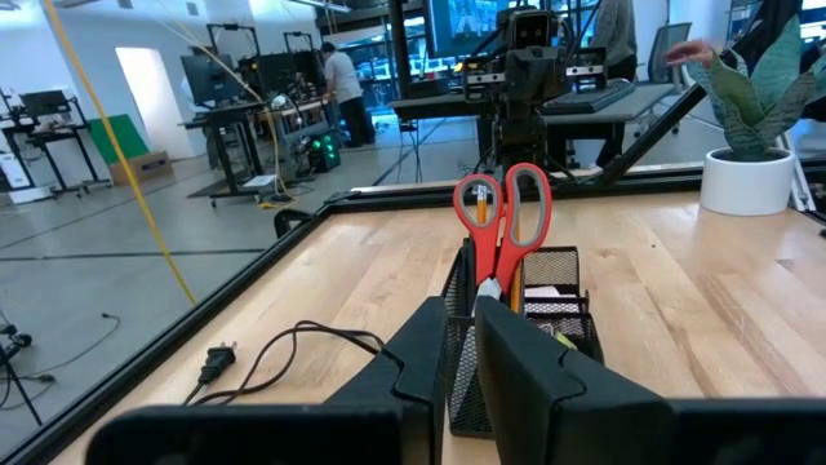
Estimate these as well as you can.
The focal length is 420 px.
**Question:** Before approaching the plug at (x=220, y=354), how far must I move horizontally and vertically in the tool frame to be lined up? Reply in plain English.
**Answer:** Move the gripper 20.5 centimeters left and 19.4 centimeters down.

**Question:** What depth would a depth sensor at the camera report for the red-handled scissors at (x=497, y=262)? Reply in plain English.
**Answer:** Roughly 31.4 centimeters from the viewpoint.

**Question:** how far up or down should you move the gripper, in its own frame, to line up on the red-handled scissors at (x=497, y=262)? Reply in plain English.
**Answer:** It's 7.0 centimeters down in the gripper's frame.

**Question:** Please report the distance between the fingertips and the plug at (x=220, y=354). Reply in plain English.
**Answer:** It's 37.8 centimeters.

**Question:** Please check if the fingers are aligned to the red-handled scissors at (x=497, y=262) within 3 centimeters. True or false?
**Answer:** False.

